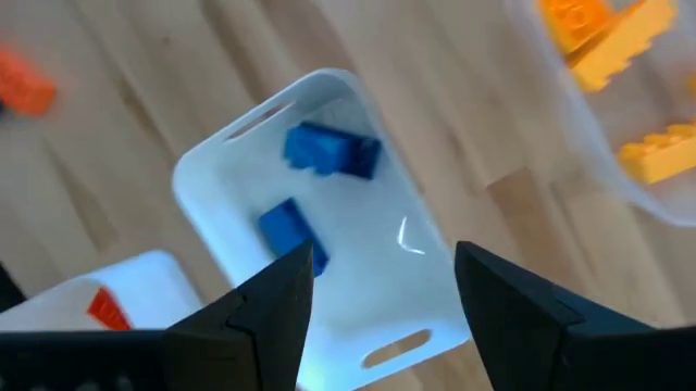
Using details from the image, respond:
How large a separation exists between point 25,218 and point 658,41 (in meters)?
0.564

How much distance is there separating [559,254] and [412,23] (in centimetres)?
22.1

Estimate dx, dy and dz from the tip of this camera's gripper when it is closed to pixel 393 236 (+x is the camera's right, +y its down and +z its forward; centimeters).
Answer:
(2.4, 1.5, 18.9)

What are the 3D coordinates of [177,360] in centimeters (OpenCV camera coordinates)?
(-1.9, 1.8, 3.8)

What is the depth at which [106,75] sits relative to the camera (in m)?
0.305

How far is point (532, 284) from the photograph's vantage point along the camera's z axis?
75 mm

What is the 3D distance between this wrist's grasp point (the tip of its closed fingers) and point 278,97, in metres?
0.142

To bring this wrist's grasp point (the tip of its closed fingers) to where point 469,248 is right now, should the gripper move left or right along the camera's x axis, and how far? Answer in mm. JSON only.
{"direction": "right", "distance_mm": 22}

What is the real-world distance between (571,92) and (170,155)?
0.335 m

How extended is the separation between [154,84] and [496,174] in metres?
0.297

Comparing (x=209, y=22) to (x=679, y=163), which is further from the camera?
(x=209, y=22)

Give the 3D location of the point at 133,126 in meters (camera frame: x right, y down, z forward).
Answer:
(-0.195, -0.062, 0.311)

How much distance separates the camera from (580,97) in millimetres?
267

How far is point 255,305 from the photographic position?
67 millimetres

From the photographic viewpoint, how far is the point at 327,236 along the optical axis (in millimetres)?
305

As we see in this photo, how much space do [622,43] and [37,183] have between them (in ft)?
1.625

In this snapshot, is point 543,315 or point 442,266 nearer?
point 543,315

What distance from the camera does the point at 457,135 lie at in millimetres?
281

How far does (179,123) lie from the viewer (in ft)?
1.001

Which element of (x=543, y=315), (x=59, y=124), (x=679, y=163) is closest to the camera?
(x=543, y=315)

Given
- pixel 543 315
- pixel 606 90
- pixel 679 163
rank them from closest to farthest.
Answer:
pixel 543 315
pixel 679 163
pixel 606 90

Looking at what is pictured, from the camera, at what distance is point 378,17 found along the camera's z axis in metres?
0.271

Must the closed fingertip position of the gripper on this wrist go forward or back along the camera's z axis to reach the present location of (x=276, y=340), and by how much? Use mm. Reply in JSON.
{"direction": "back", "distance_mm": 38}

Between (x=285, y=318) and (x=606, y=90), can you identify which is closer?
(x=285, y=318)

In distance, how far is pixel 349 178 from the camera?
11.55 inches

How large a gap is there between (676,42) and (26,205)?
0.569m

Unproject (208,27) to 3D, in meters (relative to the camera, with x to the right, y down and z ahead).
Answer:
(-0.118, -0.139, 0.287)
